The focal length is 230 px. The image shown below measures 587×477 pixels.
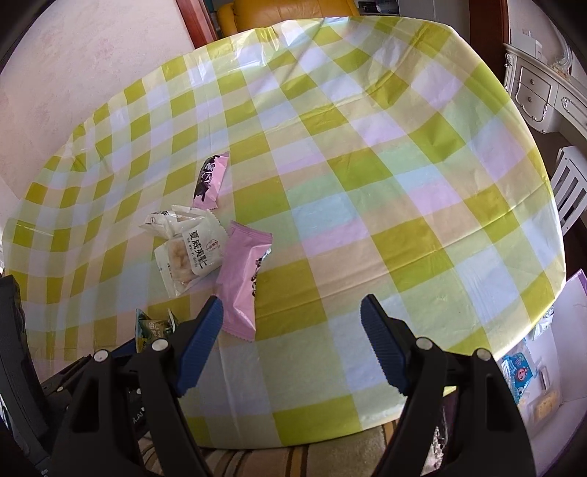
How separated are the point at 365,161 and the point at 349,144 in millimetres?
36

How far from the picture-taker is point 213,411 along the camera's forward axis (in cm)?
13.0

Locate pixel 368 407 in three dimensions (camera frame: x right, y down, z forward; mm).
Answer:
(50, 110, 115)

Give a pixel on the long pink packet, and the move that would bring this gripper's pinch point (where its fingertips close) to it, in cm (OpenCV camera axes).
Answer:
(243,275), offset (-3.6, -1.2, 2.9)

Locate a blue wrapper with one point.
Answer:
(518, 372)

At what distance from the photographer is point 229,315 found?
15.8cm

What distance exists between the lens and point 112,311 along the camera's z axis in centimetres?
19.9

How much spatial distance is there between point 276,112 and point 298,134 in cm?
8.2

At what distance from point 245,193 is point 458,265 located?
0.23 m

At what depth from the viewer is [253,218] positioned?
0.22 metres

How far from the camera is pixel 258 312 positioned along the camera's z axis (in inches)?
6.68

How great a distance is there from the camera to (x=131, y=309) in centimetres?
19.5

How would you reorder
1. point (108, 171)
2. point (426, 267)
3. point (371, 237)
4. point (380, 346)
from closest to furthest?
point (380, 346) < point (426, 267) < point (371, 237) < point (108, 171)

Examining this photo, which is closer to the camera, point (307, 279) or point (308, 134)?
point (307, 279)

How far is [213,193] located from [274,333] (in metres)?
0.17

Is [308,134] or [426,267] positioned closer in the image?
[426,267]

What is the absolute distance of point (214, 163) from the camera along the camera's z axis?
0.25 m

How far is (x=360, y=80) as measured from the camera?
0.924 feet

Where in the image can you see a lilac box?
(572,304)

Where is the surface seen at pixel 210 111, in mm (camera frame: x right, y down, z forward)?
(-159, -252, 365)
